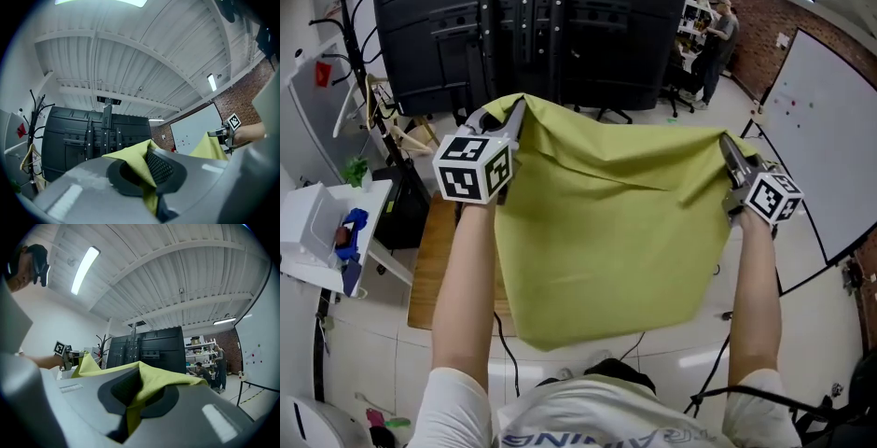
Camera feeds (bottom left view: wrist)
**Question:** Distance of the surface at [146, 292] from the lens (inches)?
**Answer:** ~59.5 in

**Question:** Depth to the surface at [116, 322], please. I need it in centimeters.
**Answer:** ~279.6 cm

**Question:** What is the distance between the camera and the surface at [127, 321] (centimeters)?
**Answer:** ~288.0 cm

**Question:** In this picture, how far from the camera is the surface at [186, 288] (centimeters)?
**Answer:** ~122.3 cm

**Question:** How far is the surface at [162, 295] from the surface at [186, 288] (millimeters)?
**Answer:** ~642 mm

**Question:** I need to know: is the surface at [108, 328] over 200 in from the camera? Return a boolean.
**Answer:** False

